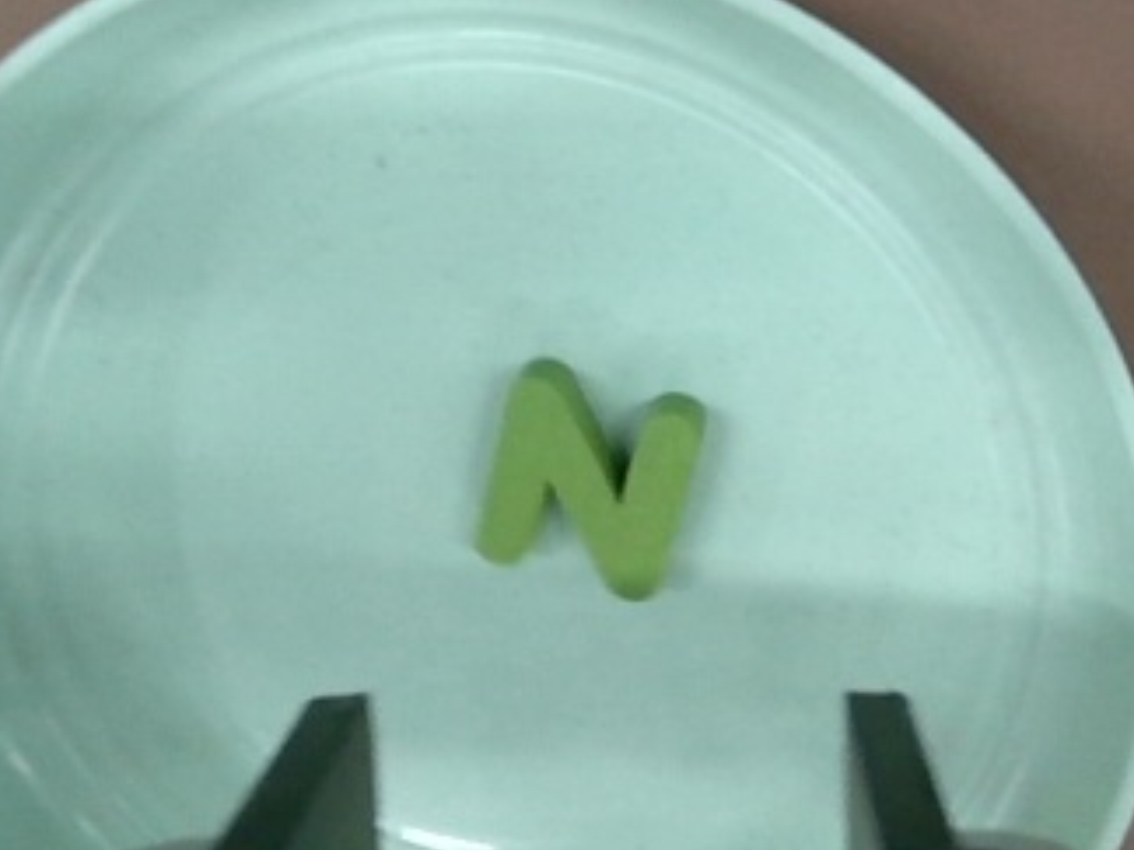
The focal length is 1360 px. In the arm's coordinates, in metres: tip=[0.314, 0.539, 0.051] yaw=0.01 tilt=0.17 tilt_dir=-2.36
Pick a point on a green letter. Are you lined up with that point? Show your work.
Green letter: pixel (554, 452)
Going straight down, the gripper lands at: (654, 598)
Error right in the image: about -0.015 m
Error up in the image: about 0.023 m
Image right, in the arm's axes = (cos(yaw), sin(yaw)) = (cos(0.01), sin(0.01)) = (1.000, 0.010)
Image up, in the arm's axes = (-sin(yaw), cos(yaw)) = (-0.010, 1.000)
Move = error right * image right + error up * image up = -0.015 * (1.000, 0.010) + 0.023 * (-0.010, 1.000) = (-0.015, 0.023) m
Goal = tip + move = (0.314, 0.539) + (-0.015, 0.023) = (0.299, 0.562) m
Distance to move = sqrt((-0.015)^2 + 0.023^2) = 0.027 m
Lined up (within 0.02 m)? 0.027 >= 0.02, so no
